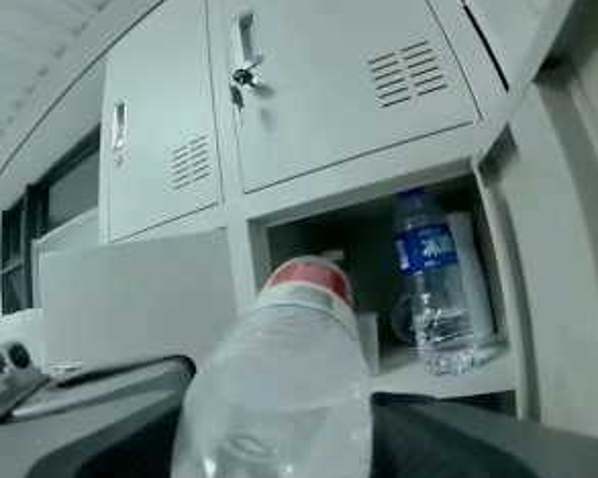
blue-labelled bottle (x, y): (439, 280)
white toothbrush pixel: not in the image
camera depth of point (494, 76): 24.8 cm
